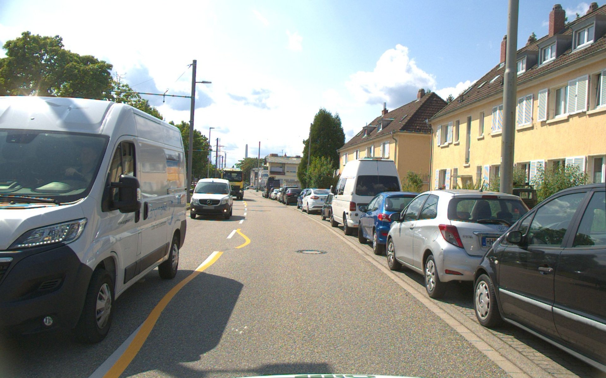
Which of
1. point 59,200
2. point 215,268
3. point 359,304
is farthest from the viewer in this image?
point 215,268

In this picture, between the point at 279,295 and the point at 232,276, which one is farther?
the point at 232,276

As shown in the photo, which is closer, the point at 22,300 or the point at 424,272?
the point at 22,300

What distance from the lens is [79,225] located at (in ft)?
16.5

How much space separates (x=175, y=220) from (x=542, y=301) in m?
5.49

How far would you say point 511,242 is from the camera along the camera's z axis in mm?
5262

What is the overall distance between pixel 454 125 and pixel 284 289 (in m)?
27.4

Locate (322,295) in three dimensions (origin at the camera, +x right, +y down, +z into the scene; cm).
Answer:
(20, 148, 718)

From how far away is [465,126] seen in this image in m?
30.8

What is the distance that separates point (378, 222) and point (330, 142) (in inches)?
2680

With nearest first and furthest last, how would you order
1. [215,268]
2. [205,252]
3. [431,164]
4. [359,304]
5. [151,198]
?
[151,198] → [359,304] → [215,268] → [205,252] → [431,164]

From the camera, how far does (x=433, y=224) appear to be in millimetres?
7376

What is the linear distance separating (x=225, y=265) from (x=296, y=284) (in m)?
2.36

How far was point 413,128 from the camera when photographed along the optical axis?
145 feet

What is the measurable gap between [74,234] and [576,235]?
4.58 meters

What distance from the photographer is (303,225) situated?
791 inches

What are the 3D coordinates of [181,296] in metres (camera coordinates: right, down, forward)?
(-1.70, 1.43, 6.89)

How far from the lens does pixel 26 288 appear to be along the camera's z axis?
4.48m

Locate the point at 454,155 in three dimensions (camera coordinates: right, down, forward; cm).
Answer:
(930, -185, 3238)

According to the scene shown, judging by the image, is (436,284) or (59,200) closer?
(59,200)

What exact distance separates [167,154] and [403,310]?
4.04 meters

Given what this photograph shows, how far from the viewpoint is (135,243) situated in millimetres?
5816

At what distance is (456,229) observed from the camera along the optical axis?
703cm
